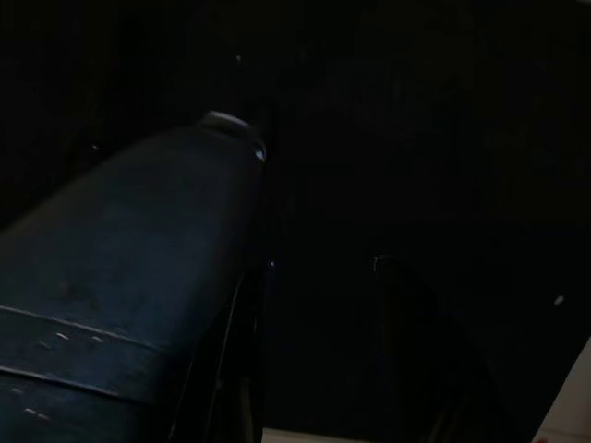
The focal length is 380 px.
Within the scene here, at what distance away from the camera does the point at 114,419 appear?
0.07 m

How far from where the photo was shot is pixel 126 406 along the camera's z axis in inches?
2.73

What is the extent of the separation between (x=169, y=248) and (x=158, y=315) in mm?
20

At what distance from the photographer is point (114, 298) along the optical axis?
0.268 feet

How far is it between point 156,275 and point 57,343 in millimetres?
24

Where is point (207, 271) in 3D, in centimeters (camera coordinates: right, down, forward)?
(-2.3, 1.4, 9.9)

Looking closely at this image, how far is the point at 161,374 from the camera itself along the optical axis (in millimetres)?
75

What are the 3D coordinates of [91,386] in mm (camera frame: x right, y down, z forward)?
(-38, 31, 69)

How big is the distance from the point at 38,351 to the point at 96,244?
0.03 meters

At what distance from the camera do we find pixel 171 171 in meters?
0.13

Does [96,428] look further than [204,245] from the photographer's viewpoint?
No

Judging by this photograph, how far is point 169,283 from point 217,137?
101mm

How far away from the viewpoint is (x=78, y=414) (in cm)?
6.7

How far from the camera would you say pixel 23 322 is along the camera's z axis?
7.5 centimetres

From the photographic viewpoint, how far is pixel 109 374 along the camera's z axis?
0.07 metres

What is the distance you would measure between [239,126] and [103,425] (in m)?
0.17

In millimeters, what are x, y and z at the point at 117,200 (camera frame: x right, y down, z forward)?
(-50, -5, 104)

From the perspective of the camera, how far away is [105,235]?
9.4 centimetres
